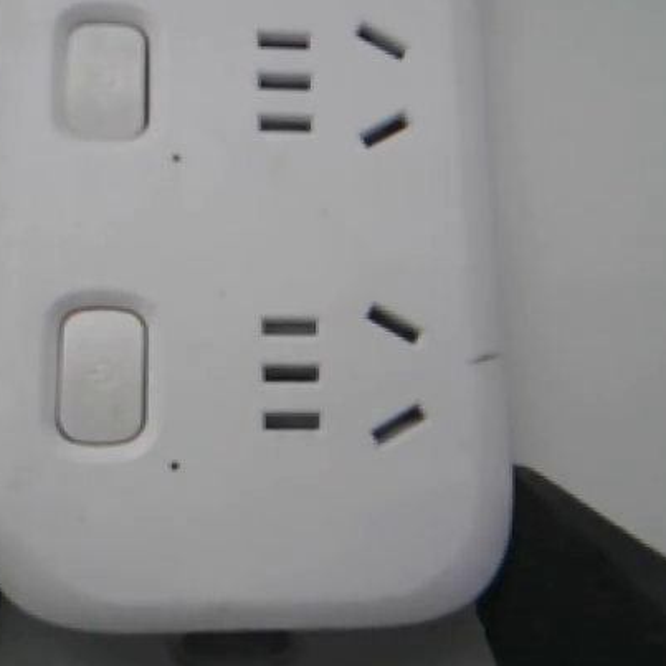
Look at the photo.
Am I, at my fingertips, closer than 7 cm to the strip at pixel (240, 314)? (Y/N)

Y

